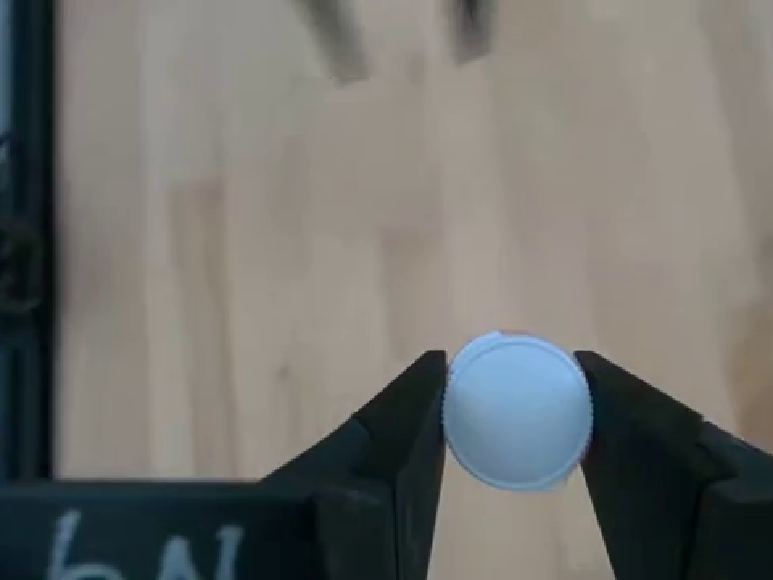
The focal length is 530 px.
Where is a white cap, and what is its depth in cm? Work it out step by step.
Pixel: (516, 401)
Endpoints: (509, 489), (526, 335)
Size in pixels = √((526 − 509)² + (489 − 335)²) = 155 px
Actual size ≈ 2.8 cm
Distance = focal length × actual size ÷ size in pixels = 530 × 2.8 ÷ 155 = 9.6 cm
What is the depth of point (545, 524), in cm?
33.0
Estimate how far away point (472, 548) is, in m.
0.32
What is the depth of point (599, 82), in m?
0.41
